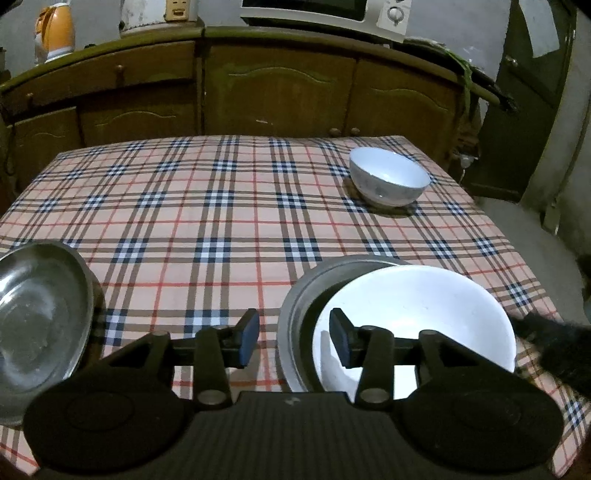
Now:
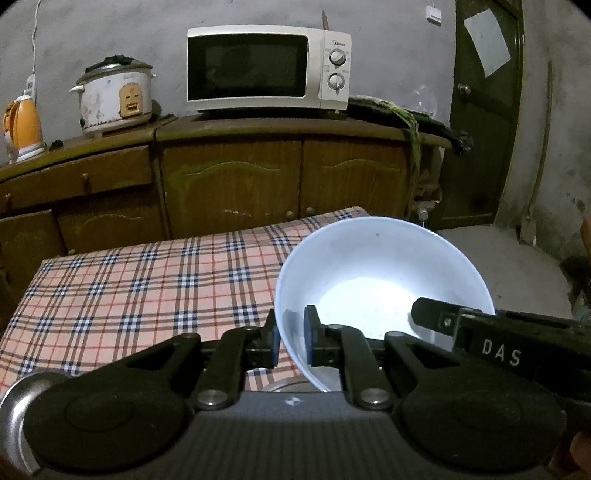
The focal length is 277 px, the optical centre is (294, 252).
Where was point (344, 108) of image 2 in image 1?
[401, 42]
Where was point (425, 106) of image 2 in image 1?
[475, 64]
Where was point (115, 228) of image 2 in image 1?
[142, 125]
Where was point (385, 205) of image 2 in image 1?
[429, 143]
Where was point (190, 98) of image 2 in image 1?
[245, 5]
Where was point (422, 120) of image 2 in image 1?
[474, 70]
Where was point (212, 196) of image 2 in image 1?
[255, 99]
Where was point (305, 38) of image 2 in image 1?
out of view
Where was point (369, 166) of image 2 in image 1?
[420, 100]
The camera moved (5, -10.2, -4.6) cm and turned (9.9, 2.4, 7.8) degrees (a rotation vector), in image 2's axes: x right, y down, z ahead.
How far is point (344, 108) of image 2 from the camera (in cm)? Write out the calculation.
In image 1: (401, 42)
Lens distortion: too large to triangulate
Estimated depth ≈ 70.9 cm
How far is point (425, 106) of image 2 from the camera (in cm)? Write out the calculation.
In image 1: (475, 64)
Lens distortion: too large to triangulate
Estimated depth ≈ 94.9 cm
